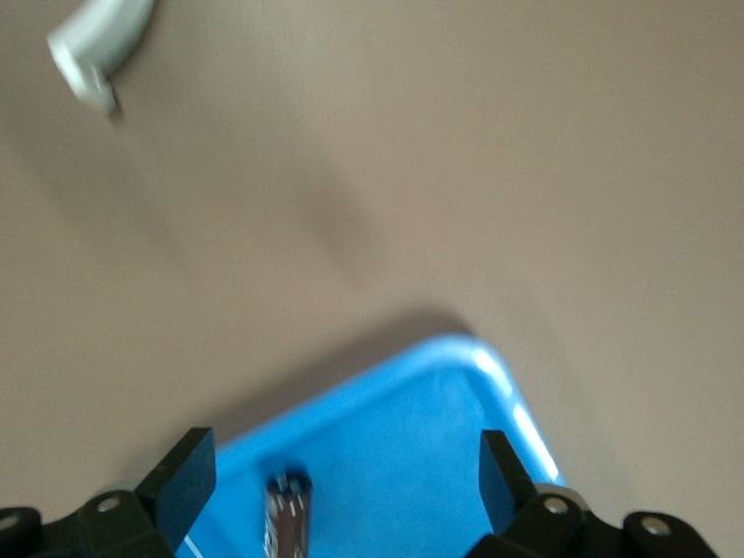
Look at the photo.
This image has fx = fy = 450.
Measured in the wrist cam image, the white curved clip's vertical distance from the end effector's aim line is 7.2 in up.
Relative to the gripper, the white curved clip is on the left.
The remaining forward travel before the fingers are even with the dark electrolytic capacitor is 4.3 in.
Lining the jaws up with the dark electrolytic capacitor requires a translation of 1.7 in to the left and 3.0 in down.
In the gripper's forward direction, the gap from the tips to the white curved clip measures 3.1 in.
